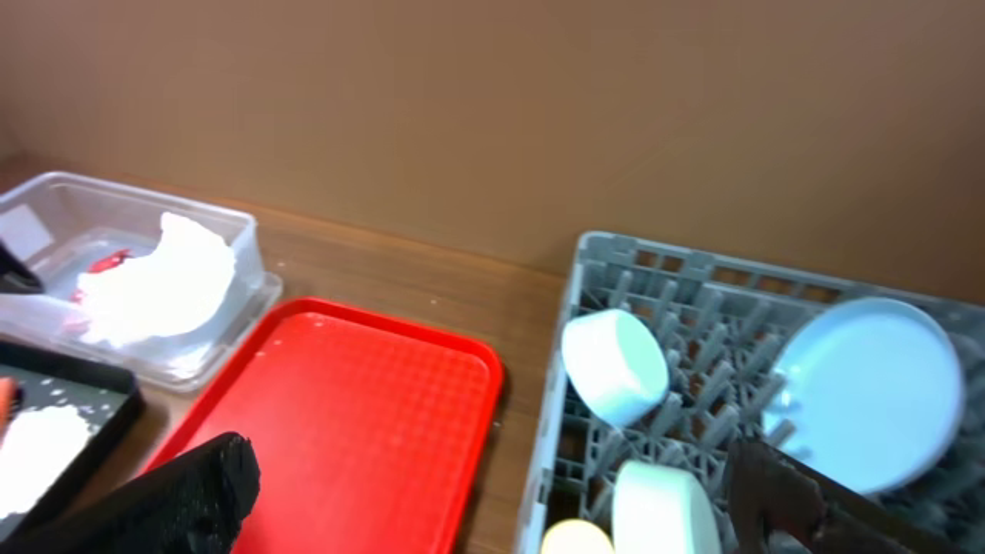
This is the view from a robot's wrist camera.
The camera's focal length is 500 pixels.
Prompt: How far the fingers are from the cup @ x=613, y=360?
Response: 381 millimetres.

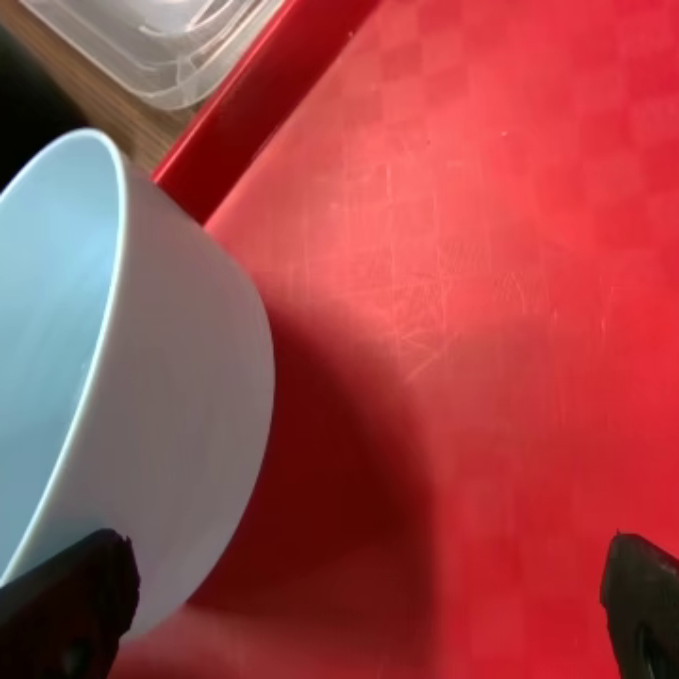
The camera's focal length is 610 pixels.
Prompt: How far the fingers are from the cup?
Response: 48 millimetres.

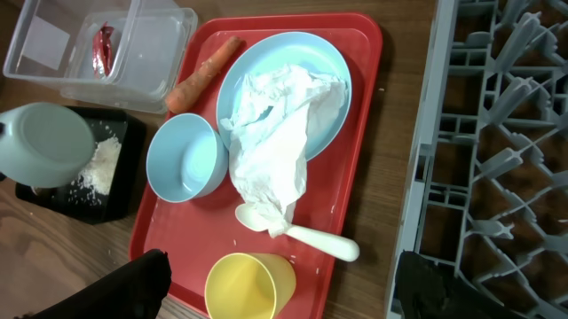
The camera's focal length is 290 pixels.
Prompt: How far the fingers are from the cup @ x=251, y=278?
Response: 259 millimetres.

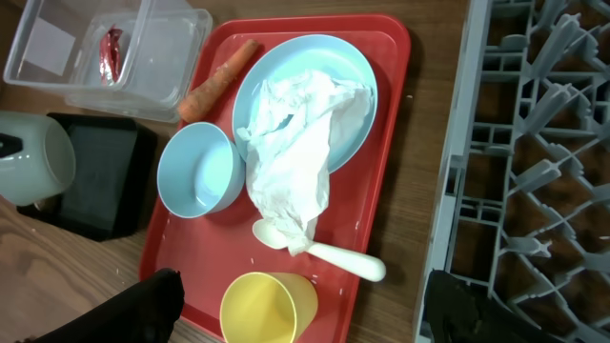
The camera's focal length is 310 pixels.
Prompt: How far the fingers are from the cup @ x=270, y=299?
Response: 259 millimetres.

